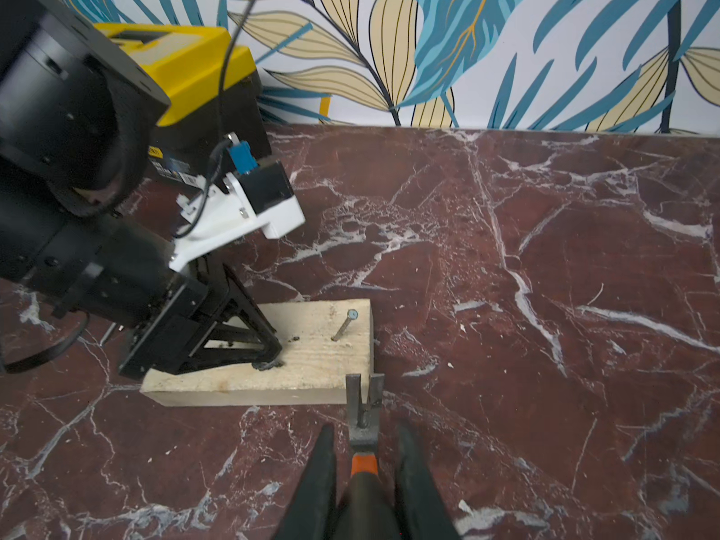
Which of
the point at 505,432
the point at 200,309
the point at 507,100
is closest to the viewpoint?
the point at 200,309

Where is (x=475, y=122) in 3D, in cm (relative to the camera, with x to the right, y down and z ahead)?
(21.4, -25.3, 55.2)

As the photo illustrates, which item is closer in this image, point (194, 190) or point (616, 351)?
point (616, 351)

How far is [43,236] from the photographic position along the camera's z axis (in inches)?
6.07

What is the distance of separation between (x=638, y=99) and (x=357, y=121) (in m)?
0.47

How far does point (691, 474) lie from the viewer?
8.66 inches

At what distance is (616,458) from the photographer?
0.23 meters

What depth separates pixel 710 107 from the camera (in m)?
0.45

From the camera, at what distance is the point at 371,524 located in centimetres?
6.1

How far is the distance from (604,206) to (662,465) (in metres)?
0.28

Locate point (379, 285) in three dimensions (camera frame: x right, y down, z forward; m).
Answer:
(0.022, 0.017, 0.351)

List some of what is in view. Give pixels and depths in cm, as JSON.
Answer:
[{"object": "nail", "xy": [344, 326], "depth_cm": 27.3}, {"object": "wood block", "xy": [308, 374], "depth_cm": 25.7}]

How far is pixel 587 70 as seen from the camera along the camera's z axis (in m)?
0.46

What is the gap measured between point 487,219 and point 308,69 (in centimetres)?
42.4

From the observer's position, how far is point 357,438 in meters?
0.09

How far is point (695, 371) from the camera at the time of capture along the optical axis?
25.9 cm

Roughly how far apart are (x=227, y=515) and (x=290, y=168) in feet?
1.44

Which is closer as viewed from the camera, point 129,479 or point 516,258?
point 129,479
